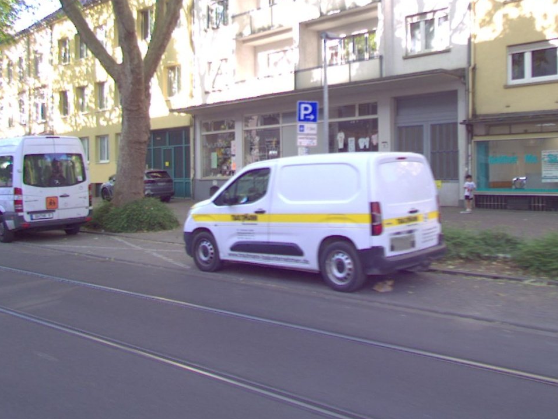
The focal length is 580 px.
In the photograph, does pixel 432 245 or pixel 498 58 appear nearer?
pixel 432 245

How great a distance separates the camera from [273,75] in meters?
28.1

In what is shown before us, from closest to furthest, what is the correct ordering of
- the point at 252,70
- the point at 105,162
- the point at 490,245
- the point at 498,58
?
the point at 490,245 → the point at 498,58 → the point at 252,70 → the point at 105,162

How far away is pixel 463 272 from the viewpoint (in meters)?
8.35

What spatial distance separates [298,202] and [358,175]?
3.32 ft

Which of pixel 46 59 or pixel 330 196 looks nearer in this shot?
pixel 330 196

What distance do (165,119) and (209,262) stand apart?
24.4m

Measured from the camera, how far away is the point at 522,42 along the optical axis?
1862cm

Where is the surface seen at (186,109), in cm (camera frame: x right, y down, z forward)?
(-495, -526, 3126)

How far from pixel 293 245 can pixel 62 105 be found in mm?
38373

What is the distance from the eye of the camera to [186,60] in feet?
102

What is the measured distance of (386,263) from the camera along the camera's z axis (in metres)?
7.22

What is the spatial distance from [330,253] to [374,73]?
15.9 meters

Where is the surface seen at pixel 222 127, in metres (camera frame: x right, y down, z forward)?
(-3.11, -4.41, 32.09)

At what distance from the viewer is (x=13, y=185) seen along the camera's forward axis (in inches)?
552

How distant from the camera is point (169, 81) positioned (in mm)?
33020

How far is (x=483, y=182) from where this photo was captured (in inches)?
781

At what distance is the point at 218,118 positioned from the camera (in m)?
29.6

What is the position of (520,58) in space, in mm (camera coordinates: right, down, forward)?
(9663, -5859, 22654)

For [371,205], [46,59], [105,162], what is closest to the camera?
[371,205]

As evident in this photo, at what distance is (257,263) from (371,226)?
2083 mm

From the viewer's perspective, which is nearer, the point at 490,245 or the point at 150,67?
the point at 490,245

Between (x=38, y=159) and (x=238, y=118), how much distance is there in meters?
14.8
